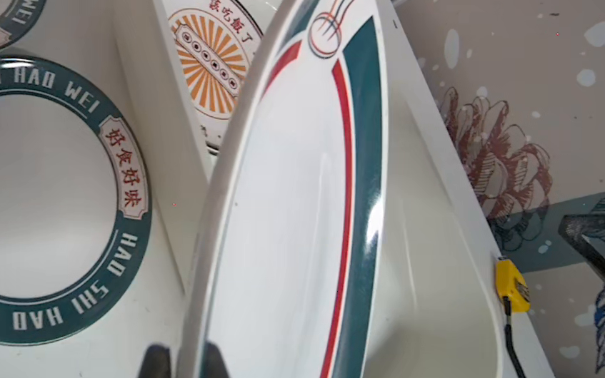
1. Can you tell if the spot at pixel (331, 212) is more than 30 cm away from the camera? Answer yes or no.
No
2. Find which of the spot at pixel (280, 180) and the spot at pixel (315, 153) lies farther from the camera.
spot at pixel (315, 153)
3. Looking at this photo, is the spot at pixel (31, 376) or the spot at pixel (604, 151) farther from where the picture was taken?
spot at pixel (604, 151)
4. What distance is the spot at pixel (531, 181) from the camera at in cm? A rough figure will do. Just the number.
91
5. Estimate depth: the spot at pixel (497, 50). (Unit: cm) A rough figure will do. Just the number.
90
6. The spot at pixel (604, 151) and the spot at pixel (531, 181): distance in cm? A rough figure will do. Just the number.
11
